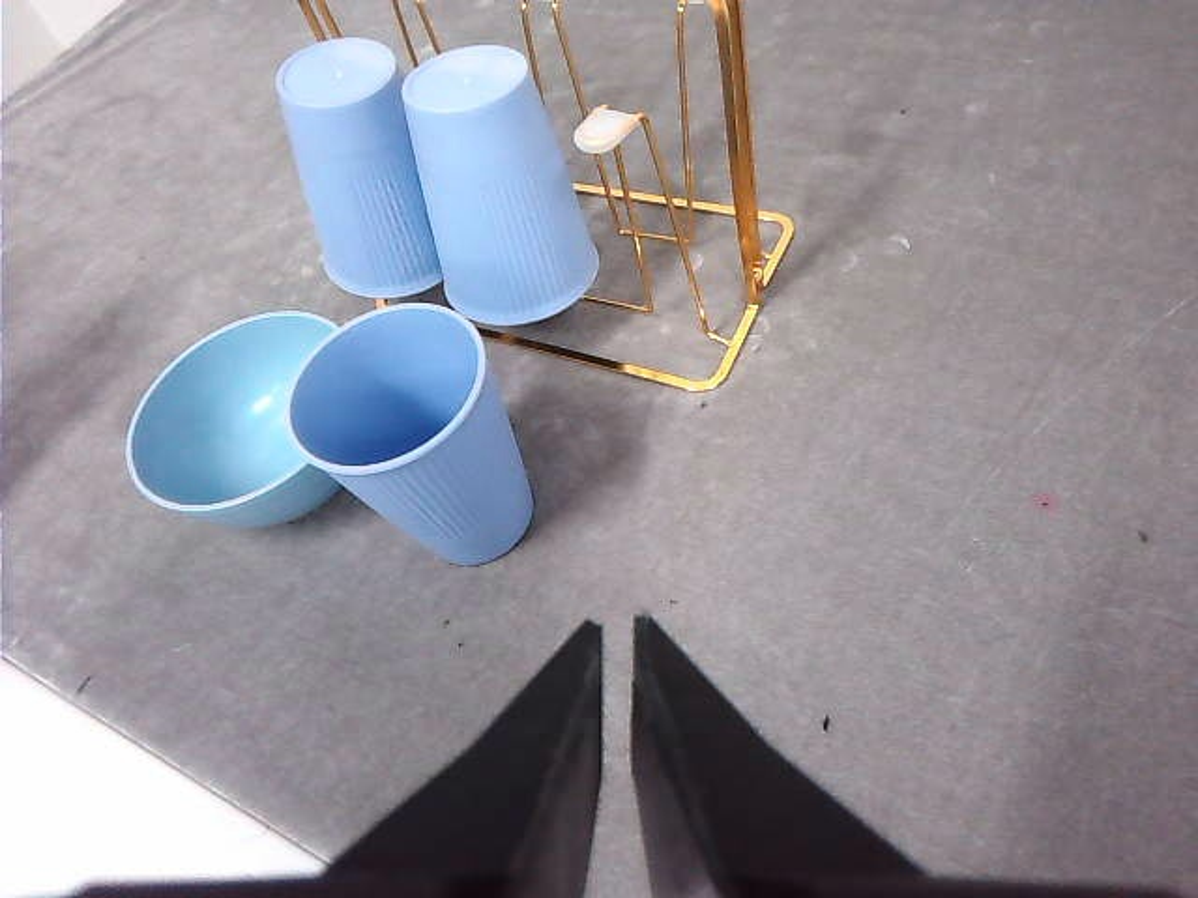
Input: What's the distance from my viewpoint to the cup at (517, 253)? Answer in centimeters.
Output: 39.8 centimeters
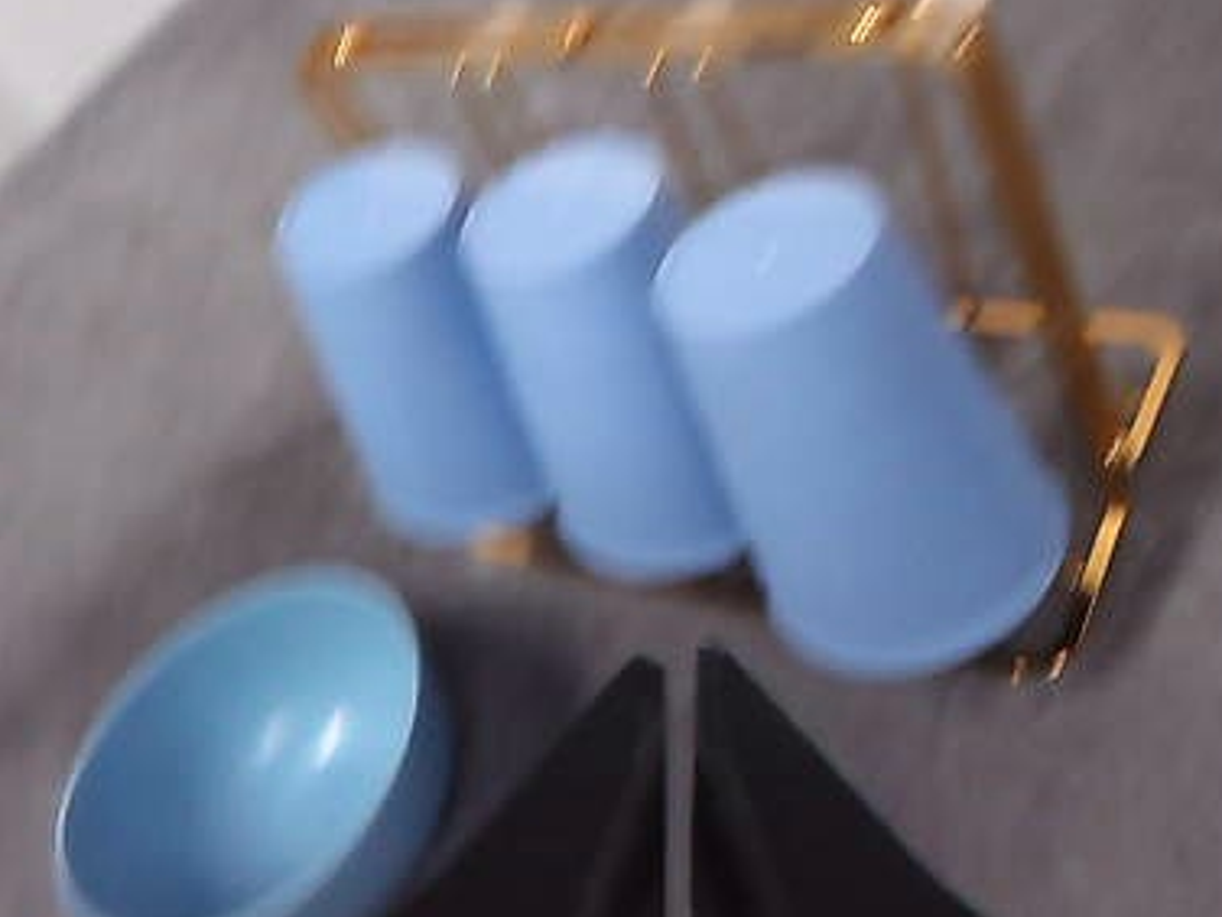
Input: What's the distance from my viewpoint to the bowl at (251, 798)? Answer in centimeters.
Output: 46.8 centimeters
